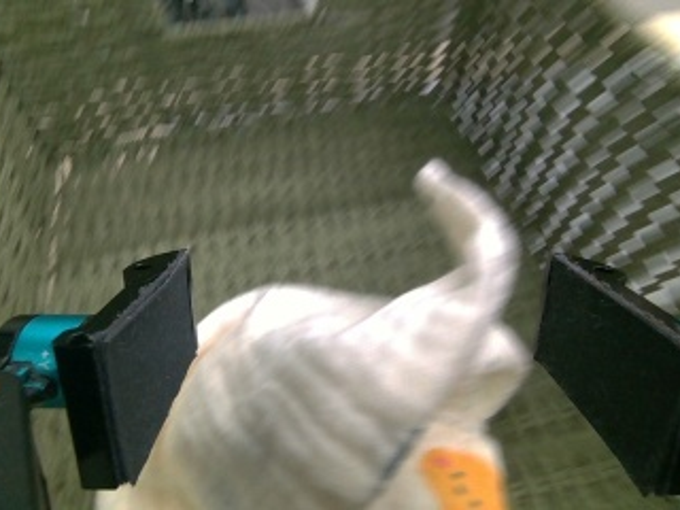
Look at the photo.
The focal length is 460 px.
[request] Which lies at a shorter distance from the camera: point column 604, row 392 or point column 642, row 62?
[reply] point column 604, row 392
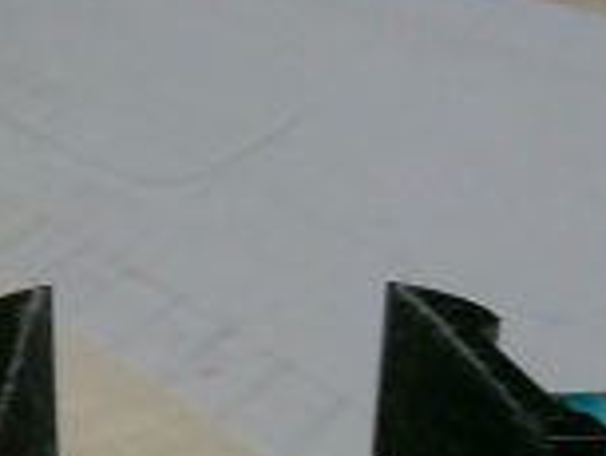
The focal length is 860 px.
[request] Which lies at a shorter distance from the camera: point column 287, row 394 or point column 473, row 235?
[reply] point column 287, row 394
